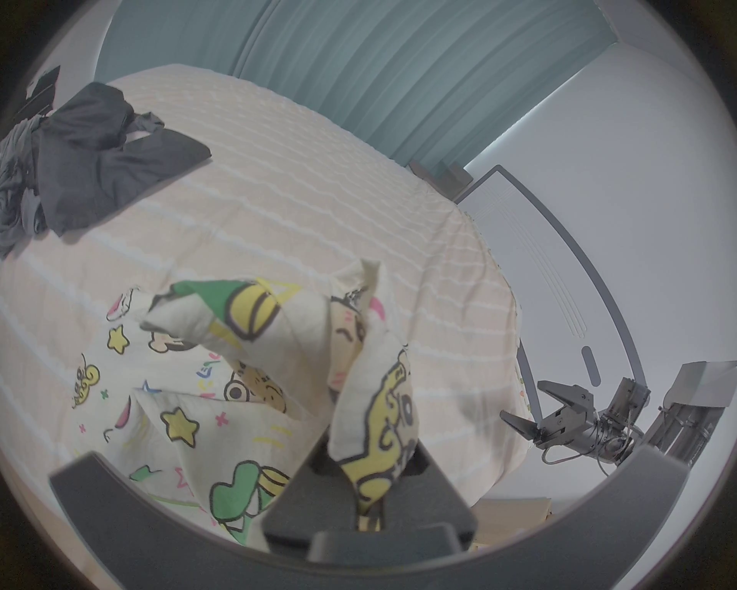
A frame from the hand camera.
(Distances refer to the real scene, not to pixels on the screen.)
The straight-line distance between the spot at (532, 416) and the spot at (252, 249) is 94 cm.
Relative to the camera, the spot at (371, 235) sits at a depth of 44 cm.
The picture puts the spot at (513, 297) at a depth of 60 cm.
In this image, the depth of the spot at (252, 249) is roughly 24 cm.
